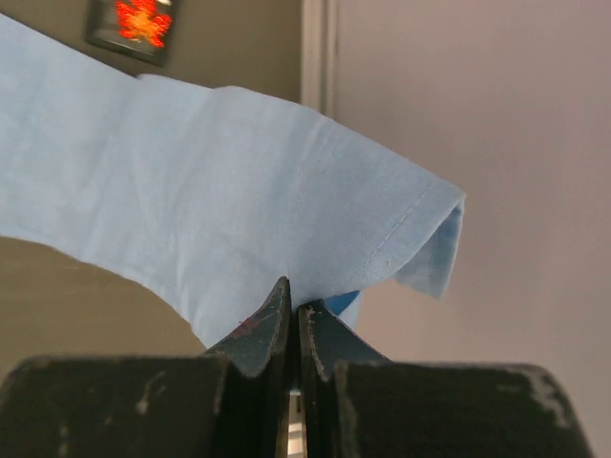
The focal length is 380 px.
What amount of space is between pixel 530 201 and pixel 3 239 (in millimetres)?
426

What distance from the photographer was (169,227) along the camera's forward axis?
0.342m

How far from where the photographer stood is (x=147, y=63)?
352 millimetres

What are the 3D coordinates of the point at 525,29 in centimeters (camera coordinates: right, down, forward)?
(11.6, -10.7, 19.5)

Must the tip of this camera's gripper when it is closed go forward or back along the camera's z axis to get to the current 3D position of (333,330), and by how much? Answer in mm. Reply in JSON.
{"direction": "back", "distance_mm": 58}

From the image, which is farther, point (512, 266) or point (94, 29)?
point (94, 29)

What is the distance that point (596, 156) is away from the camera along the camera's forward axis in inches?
6.95

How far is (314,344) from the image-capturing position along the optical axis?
8.2 centimetres

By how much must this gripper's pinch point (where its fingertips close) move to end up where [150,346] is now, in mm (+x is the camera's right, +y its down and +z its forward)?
(-160, 101, 242)

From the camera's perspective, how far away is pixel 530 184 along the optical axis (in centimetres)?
20.6

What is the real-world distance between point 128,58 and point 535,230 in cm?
36.4

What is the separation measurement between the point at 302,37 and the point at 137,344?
36.4cm

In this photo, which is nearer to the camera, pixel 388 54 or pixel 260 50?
pixel 388 54

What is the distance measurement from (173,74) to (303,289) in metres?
0.316

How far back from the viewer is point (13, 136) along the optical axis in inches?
12.91

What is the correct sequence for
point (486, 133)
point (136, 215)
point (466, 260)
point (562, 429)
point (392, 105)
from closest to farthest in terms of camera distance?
1. point (562, 429)
2. point (486, 133)
3. point (466, 260)
4. point (392, 105)
5. point (136, 215)

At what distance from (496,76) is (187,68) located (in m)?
0.279

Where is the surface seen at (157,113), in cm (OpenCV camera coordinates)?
(-13.7, -11.0, 34.4)

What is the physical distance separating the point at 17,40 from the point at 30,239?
6.89 inches

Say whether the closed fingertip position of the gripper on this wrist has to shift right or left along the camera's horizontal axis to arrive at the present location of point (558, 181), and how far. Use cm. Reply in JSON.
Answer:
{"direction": "right", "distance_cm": 13.6}

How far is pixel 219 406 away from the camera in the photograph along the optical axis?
3.1 centimetres

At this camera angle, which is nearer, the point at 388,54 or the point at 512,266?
the point at 512,266

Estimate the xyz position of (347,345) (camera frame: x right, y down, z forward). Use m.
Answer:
(0.009, 0.025, 0.081)

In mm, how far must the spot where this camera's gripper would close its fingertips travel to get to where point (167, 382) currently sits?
117

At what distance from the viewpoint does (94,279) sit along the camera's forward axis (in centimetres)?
36.7

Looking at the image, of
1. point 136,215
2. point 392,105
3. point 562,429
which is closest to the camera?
point 562,429

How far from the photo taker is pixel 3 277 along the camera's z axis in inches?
13.58
